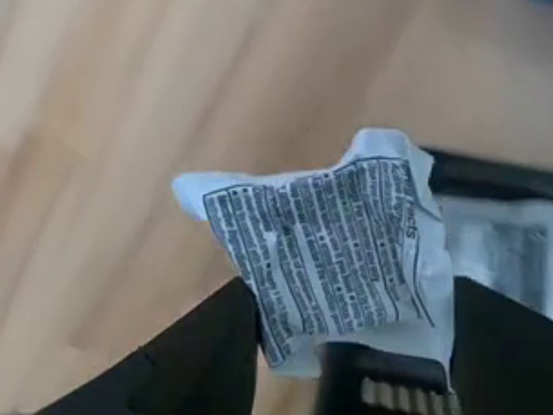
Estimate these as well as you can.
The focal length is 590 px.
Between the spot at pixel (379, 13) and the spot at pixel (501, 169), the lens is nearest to the spot at pixel (501, 169).
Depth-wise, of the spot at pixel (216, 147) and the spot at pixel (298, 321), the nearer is the spot at pixel (298, 321).
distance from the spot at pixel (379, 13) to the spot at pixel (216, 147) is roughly 8.3 cm
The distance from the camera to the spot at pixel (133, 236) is 25.2 cm.
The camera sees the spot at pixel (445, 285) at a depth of 10.0 cm.
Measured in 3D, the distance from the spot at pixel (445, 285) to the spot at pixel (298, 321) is 2.6 cm.
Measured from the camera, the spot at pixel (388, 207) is 9.5 cm away.
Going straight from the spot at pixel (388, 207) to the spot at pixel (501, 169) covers 9.4 cm.
